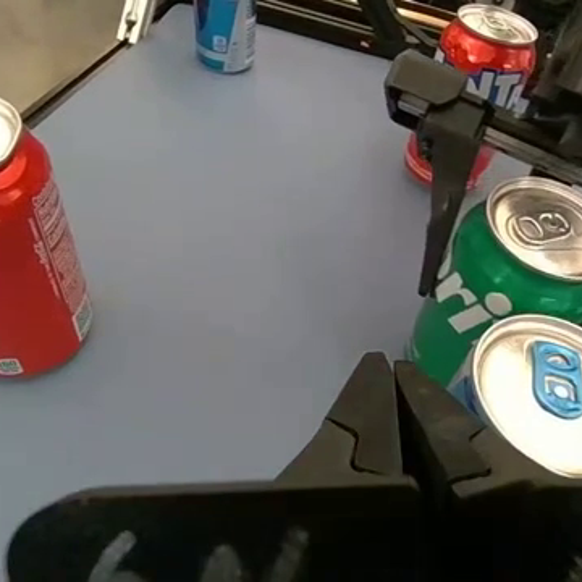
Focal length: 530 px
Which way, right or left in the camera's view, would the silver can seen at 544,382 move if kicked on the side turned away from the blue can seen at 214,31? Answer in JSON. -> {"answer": "left"}
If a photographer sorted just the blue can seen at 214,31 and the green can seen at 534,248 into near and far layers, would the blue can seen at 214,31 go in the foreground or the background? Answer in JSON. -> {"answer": "the background"}
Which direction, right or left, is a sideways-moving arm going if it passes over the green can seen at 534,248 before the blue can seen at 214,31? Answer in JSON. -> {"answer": "left"}
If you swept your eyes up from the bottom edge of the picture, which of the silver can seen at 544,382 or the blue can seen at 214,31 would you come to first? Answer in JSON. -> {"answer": "the silver can"}
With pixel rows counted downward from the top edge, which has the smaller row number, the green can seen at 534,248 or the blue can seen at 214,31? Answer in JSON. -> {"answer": "the blue can"}
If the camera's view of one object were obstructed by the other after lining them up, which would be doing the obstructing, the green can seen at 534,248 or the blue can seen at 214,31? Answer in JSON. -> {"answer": "the green can"}
